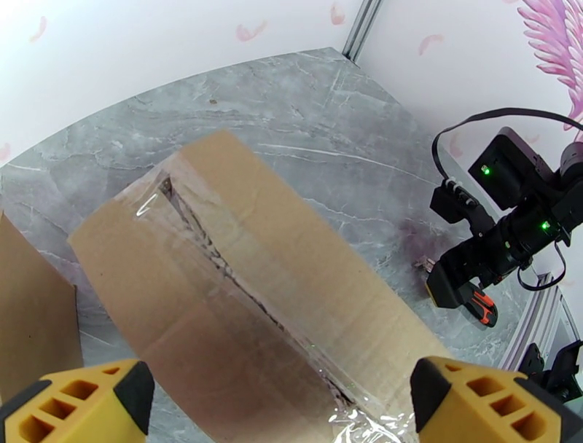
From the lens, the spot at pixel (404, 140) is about 521 mm away.
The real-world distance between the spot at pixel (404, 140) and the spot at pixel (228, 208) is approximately 460 mm.
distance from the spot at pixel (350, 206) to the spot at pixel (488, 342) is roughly 307 mm
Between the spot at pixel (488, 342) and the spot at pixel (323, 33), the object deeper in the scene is the spot at pixel (323, 33).
